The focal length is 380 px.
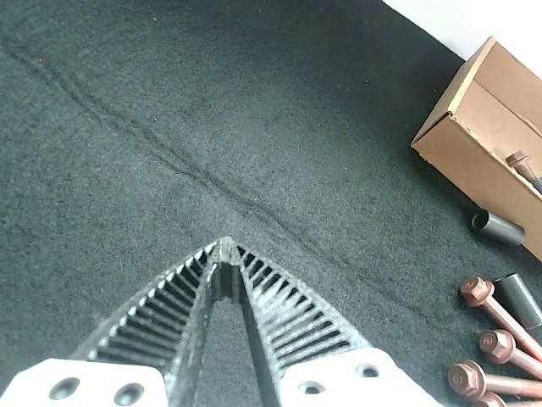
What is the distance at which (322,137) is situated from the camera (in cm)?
27.6

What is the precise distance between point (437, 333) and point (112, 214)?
0.20 m

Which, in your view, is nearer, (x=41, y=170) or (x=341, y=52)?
(x=41, y=170)

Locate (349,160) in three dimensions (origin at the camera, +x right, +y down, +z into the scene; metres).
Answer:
(0.061, -0.026, 0.276)

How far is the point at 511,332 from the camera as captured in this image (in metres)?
0.24

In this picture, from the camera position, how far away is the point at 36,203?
0.579 ft

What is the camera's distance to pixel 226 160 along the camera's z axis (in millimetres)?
232

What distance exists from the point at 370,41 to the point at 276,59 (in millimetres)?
123

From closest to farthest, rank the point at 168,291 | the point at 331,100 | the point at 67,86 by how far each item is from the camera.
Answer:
the point at 168,291 → the point at 67,86 → the point at 331,100

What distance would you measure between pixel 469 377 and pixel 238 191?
16.3cm

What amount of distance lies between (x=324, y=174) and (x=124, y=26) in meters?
0.16

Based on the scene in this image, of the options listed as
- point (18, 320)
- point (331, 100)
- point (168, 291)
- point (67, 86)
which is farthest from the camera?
point (331, 100)

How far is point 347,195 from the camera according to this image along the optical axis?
0.848 feet

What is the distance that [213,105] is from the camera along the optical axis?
0.25 metres

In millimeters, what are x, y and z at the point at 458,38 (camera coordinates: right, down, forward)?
(209, -170, 414)

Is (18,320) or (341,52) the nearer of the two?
(18,320)

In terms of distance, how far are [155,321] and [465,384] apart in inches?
7.66

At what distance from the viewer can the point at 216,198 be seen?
216 millimetres

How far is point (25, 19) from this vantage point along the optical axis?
0.728ft

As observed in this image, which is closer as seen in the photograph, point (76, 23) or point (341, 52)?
point (76, 23)

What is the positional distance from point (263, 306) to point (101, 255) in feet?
0.35

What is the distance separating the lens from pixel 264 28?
310 millimetres

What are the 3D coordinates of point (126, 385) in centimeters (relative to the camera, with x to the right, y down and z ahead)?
(-2.5, 3.4, 7.0)
